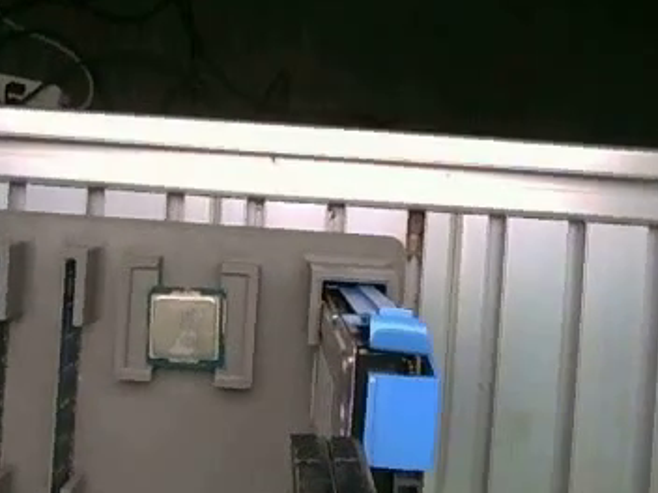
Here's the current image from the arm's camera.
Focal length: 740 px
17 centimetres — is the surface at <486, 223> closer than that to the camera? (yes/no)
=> No
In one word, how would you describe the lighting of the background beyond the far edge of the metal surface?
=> Dark
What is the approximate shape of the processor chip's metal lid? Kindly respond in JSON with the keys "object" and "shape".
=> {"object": "processor chip's metal lid", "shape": "square"}
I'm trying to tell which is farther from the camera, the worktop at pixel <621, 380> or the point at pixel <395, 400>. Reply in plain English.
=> It's the worktop.
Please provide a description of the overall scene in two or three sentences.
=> A grey holder board rests on a slatted, silver-coloured metal surface, with a processor chip seated between two raised brackets and dark, narrow components standing in slots on the left. On the right, a component with bright blue parts is at a slot in the board, with dark gripper fingers near the bottom edge. The area beyond the metal surface is dark, with some cables and a white object at the upper left.
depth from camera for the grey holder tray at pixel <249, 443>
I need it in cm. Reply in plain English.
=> The grey holder tray at pixel <249, 443> sits about 36.6 centimetres away.
